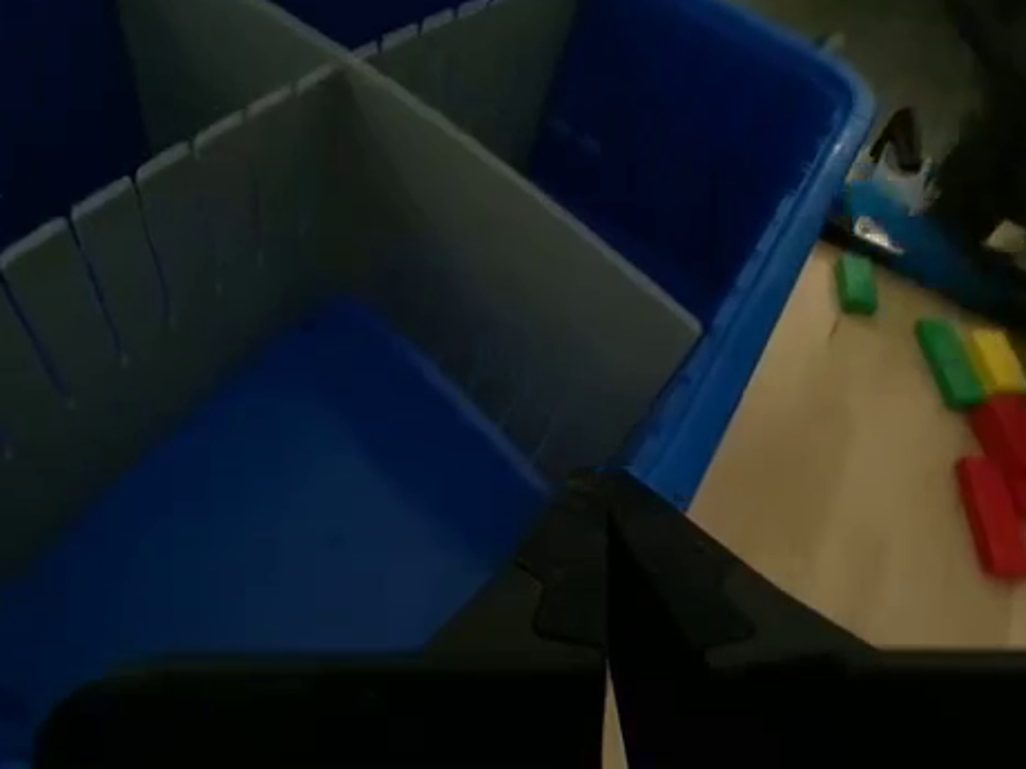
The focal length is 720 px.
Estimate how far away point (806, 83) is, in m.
0.487
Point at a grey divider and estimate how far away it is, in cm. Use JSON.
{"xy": [215, 54], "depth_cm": 41.2}
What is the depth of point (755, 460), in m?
0.526
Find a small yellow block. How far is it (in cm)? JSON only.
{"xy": [989, 346], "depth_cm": 60.4}
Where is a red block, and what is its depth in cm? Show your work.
Location: (1000, 536)
Endpoints: (976, 458), (1010, 578)
Apparent size = √((1010 - 976)² + (578 - 458)²) = 125 px
True size ≈ 9.0 cm
Depth = focal length × true size / apparent size = 720 × 9.0 / 125 = 51.8 cm
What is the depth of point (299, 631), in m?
0.387
